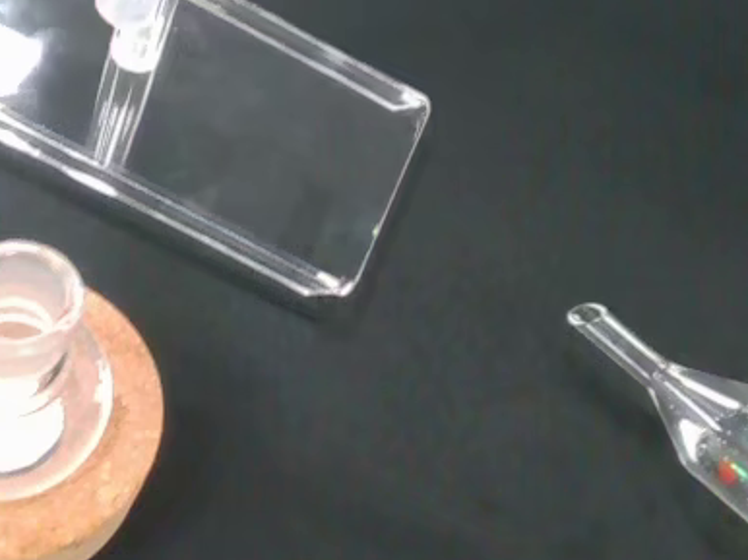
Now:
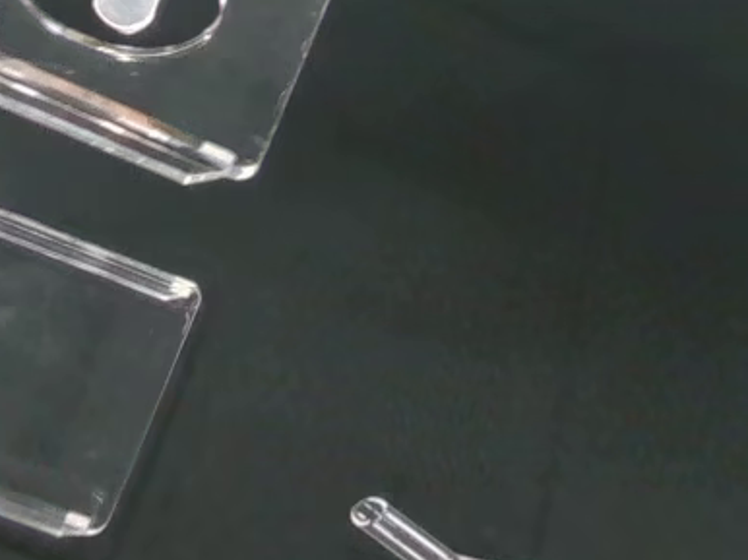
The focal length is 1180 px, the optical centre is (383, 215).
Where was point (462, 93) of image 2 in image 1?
out of view
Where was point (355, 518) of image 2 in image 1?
[572, 318]
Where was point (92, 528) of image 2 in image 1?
[340, 288]
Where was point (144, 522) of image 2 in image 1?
[382, 295]
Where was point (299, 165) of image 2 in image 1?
[513, 9]
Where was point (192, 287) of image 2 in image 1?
[422, 99]
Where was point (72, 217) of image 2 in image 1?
[313, 24]
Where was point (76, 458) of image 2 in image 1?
[322, 231]
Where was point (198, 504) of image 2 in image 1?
[430, 288]
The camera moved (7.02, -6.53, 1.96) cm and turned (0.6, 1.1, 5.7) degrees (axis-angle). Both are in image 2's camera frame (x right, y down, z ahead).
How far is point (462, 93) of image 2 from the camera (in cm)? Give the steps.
Same point in image 1: out of view, so can't triangulate
Estimated depth ≈ 53.0 cm
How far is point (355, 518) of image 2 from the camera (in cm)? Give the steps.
Same point in image 1: (572, 318)
Lens distortion: small
With the camera's turn undone = (572, 318) rotated by (-0.6, -1.1, -5.7) degrees = (559, 312)
Disparity in y = 312 - 518 = -206 px
Pixels from centre = 312 - 215 = 97 px
Depth = (focal length × move down - pixels from centre × move ahead) / disparity = (1180 × (-6.53) - 97 × 1.96) / (-206) = (-7705.4 - 190.12) / (-206) = -7895.52 / (-206) = 38.3 cm
